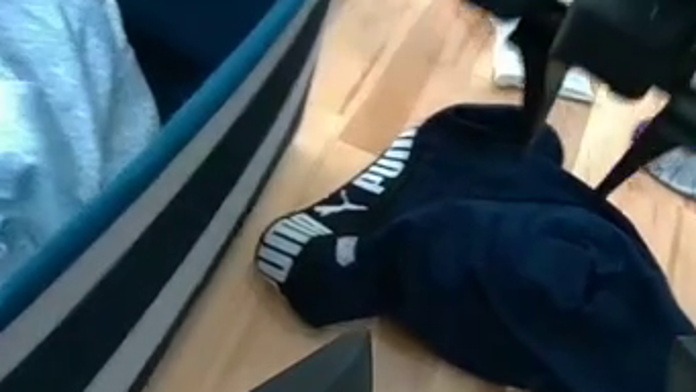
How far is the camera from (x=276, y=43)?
0.650 ft

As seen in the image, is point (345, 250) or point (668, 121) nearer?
point (668, 121)

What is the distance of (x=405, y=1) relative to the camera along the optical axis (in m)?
0.605

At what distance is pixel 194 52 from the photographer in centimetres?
45.8

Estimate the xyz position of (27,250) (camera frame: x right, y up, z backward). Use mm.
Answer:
(-121, -22, -276)

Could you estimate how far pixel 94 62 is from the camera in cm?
36.1

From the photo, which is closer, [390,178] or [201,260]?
[201,260]

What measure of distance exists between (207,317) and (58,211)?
0.148m

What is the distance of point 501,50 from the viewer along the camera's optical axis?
57.7 centimetres

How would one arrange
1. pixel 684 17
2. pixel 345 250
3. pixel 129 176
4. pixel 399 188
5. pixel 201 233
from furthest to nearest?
pixel 399 188
pixel 345 250
pixel 684 17
pixel 201 233
pixel 129 176

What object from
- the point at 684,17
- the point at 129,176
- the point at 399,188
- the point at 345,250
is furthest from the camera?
the point at 399,188

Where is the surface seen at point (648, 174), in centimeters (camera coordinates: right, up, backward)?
(24.7, 1.9, -51.9)

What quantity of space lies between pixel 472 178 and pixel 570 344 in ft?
0.438

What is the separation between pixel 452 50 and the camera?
1.886 ft

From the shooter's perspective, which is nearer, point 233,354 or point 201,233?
point 201,233

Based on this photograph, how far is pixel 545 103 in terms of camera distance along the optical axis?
1.243ft

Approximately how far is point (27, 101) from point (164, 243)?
0.373 ft

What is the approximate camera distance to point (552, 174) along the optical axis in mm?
454

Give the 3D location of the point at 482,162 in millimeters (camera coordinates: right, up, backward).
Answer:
(95, 24, -461)

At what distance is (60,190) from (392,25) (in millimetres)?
367

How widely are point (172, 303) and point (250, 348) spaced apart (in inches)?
5.28

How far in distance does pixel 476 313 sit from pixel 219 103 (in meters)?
0.258

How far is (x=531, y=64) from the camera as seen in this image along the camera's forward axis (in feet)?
1.205
